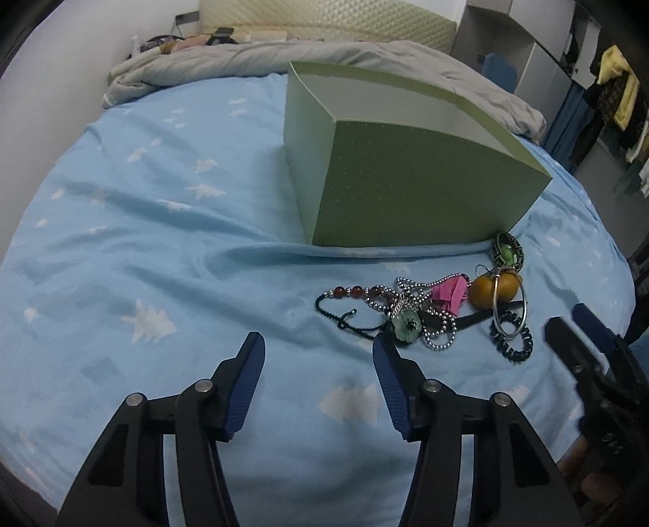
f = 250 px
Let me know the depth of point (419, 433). 6.2 cm.
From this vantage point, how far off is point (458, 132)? 27.3 cm.
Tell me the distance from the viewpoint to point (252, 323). 15.2 cm.
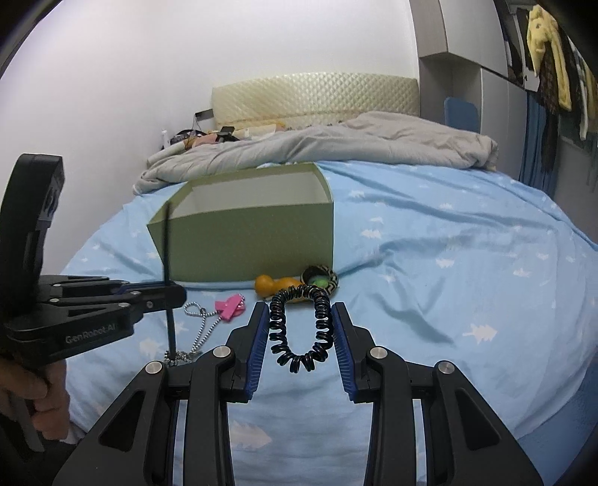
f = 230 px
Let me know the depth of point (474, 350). 17.0 cm.
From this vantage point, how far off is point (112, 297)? 10.7 cm.
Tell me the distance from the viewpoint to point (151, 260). 36.8 cm.
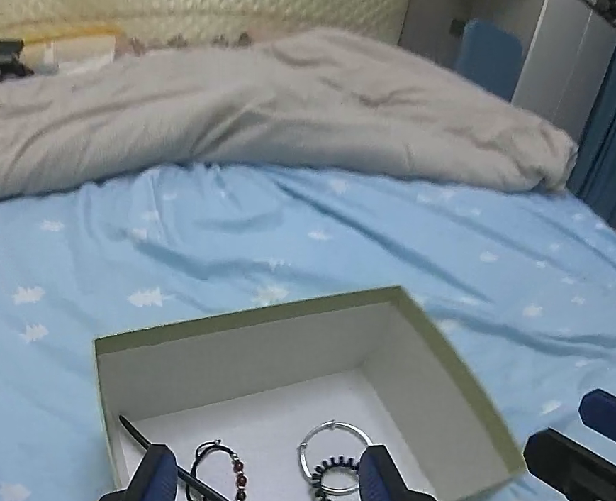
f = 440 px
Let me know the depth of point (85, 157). 56.9 cm.
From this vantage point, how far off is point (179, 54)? 113.4 cm.
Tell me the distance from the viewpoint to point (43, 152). 53.8 cm.
